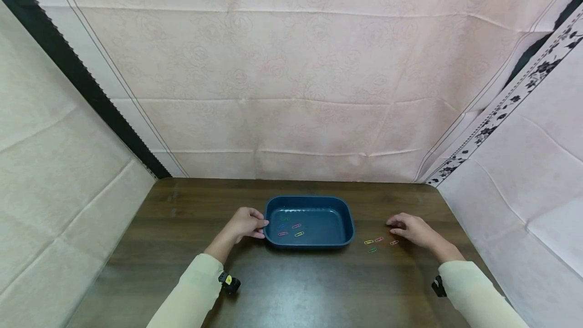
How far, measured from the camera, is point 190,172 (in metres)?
0.732

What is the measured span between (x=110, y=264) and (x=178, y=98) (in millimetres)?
491

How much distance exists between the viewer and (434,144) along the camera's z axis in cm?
67.1

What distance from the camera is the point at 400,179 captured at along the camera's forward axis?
0.774m

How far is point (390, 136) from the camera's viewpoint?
1.993 ft

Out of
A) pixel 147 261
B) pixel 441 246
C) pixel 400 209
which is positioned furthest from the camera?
pixel 400 209

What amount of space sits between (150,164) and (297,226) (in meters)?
0.512

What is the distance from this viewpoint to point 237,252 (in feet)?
1.909

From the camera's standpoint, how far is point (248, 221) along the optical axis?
0.503 metres

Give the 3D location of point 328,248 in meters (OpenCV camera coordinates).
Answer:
(0.098, 0.261, 0.599)

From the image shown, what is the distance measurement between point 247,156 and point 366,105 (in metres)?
0.376

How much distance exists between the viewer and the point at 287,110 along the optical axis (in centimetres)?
53.6

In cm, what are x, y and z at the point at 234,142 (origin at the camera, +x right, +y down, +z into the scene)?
(-16.7, -6.8, 61.5)

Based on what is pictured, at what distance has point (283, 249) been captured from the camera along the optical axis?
1.956 ft

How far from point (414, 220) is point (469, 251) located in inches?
9.02

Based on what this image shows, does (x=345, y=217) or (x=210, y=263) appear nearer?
(x=210, y=263)

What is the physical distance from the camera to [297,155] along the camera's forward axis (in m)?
0.659

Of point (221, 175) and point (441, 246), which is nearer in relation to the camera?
point (441, 246)

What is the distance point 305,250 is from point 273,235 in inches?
3.87

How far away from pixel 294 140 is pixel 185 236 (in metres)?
0.430

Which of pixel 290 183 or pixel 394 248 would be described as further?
pixel 290 183

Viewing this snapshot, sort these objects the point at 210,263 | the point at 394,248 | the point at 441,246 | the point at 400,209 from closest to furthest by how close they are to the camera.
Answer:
the point at 210,263
the point at 441,246
the point at 394,248
the point at 400,209

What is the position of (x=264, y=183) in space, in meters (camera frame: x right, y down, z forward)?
(-0.106, 0.078, 0.784)
